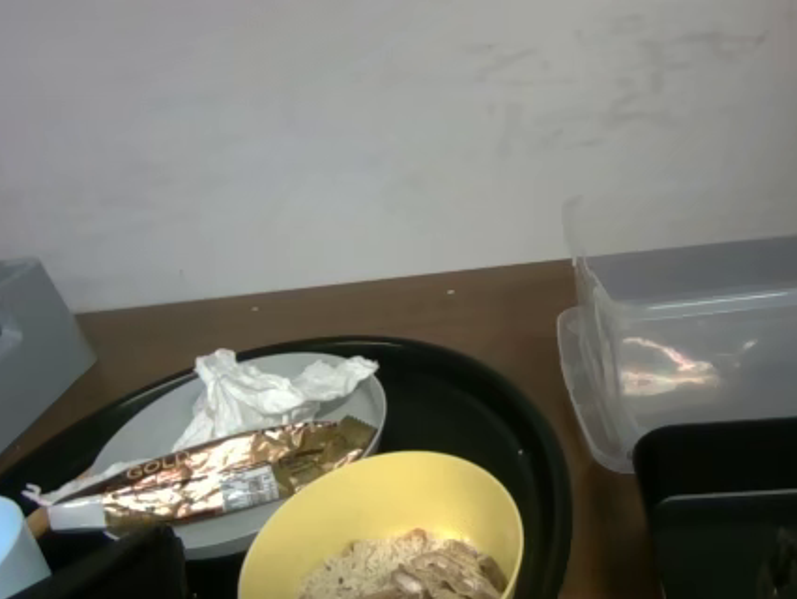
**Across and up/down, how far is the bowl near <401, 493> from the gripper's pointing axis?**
0.034 metres left, then 0.124 metres down

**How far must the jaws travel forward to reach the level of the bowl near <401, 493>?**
roughly 0.169 metres

